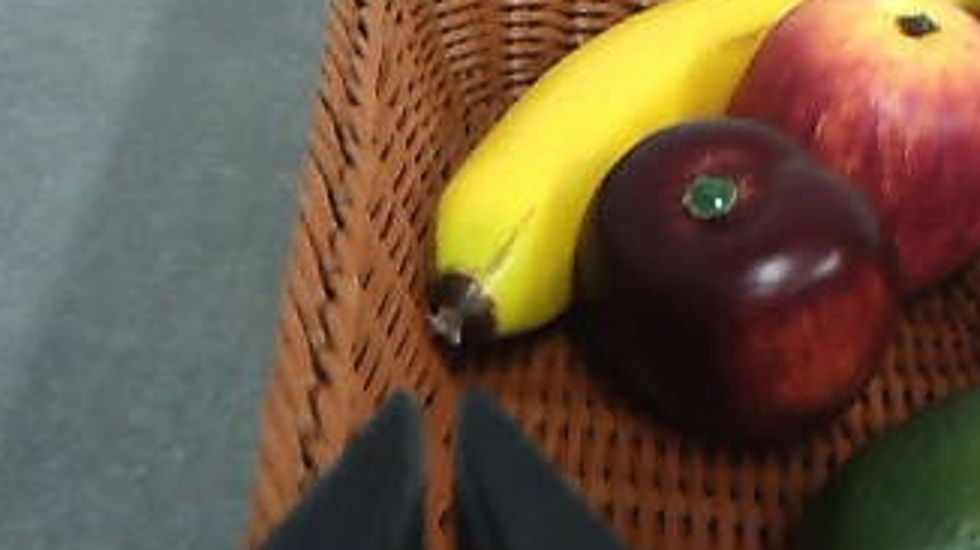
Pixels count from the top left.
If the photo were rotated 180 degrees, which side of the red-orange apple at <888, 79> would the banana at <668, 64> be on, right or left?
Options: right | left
right
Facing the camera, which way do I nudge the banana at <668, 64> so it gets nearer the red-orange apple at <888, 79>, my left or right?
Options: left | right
left
